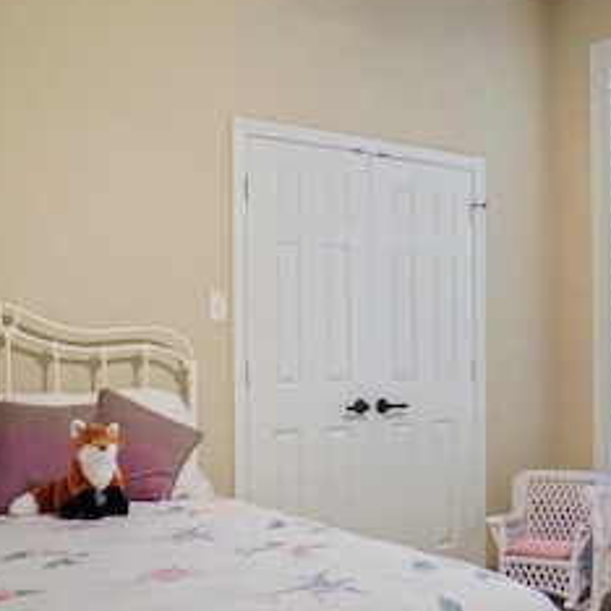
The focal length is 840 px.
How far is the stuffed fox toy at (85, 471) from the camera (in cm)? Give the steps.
Edge pixels: (9, 506), (129, 505)
Actual span ~ 35.7 cm
Apparent span = sqrt((129 - 9)**2 + (506 - 505)**2) = 120 px
Depth = focal length * actual span / apparent span = 840 * 35.7 / 120 = 249.9 cm
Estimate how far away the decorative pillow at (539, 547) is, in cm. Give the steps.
Edge pixels: (508, 545), (573, 551)
Actual span ~ 30.2 cm
Apparent span = sqrt((573 - 508)**2 + (551 - 545)**2) = 65 px
Depth = focal length * actual span / apparent span = 840 * 30.2 / 65 = 390.3 cm
